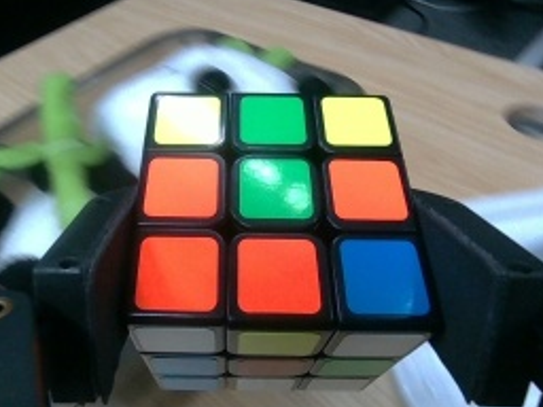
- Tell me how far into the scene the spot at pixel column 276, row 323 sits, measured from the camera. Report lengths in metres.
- 0.083 metres
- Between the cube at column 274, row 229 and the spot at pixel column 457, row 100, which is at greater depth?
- The spot at pixel column 457, row 100
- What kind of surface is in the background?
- It looks like a light wood-grain tabletop.
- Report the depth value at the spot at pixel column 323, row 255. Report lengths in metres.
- 0.090 metres
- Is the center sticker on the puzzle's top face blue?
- No, it's green.
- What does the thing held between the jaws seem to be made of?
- It seems to be black plastic with glossy colored stickers.
